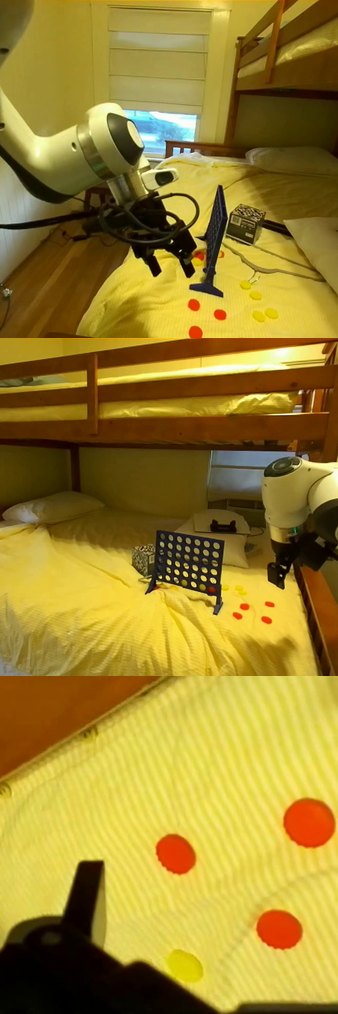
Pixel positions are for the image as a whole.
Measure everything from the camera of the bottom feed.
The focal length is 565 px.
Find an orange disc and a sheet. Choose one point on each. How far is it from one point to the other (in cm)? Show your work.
Orange disc: pixel (310, 822), depth ≈ 35.7 cm
Sheet: pixel (229, 775), depth ≈ 37.3 cm
Gap in the image plane ≈ 5.8 cm
Depth gap = 37.3 − 35.7 = 1.6 cm
Straight-line distance = √(gap in the image plane² + depth gap²) = √(5.8² + 1.6²) = 6.0 cm
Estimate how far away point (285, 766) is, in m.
0.352
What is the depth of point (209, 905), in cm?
43.1
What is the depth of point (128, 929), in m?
0.483
